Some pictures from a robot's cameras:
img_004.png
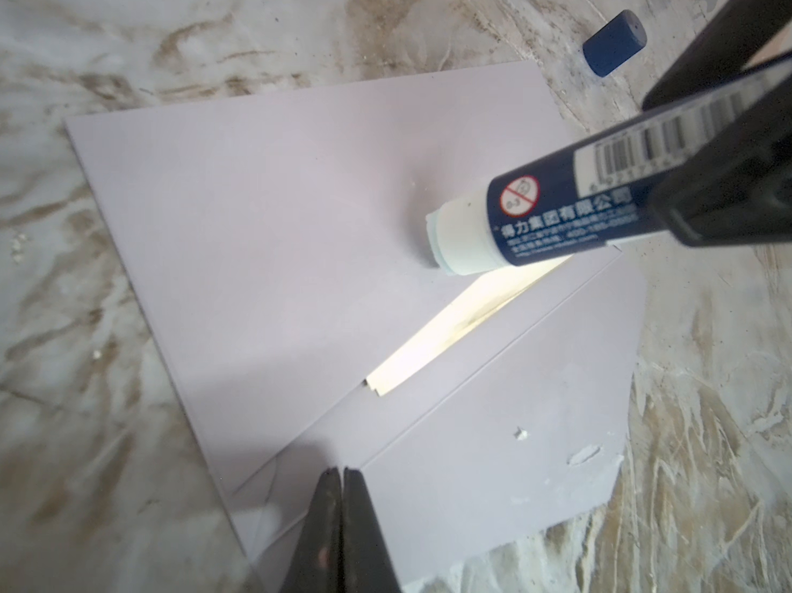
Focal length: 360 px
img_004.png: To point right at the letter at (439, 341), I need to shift 3.5 centimetres to the right and 1.5 centimetres up.
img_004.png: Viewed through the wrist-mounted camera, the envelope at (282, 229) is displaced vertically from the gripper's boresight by 5.4 centimetres up.
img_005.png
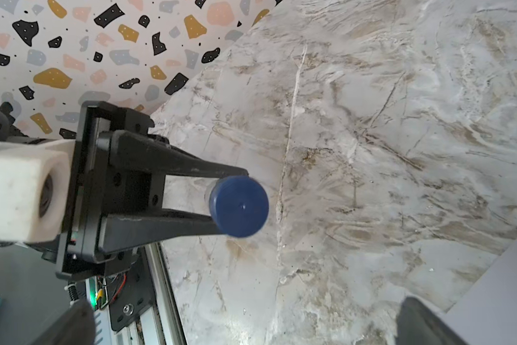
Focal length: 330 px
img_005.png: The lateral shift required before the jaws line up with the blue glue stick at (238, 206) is 0.2 centimetres to the left.
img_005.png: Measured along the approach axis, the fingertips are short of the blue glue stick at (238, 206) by 5.1 centimetres.
